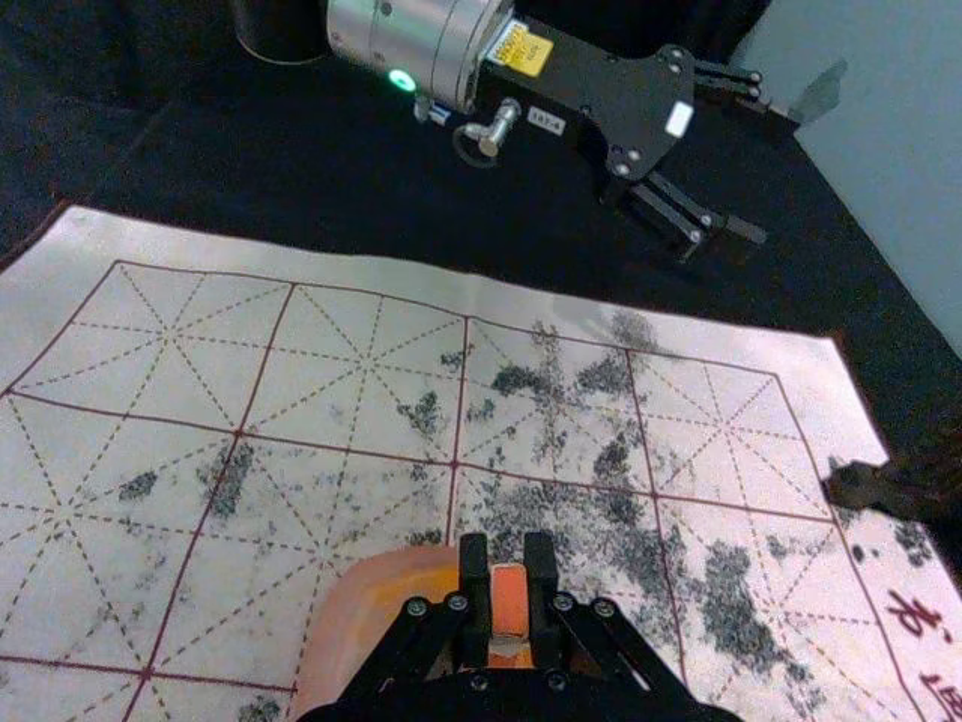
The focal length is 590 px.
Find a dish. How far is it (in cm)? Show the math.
Pixel: (349, 606)
Opposite edges: (296, 675), (437, 545)
Size in pixels = √((437 − 296)² + (675 − 545)²) = 192 px
Real size ≈ 6.7 cm
Depth = focal length × real size / size in pixels = 590 × 6.7 / 192 = 20.6 cm
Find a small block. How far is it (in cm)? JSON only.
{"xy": [511, 606], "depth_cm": 15.0}
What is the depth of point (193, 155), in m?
0.401
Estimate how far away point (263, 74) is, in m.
0.499
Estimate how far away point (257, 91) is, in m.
0.479
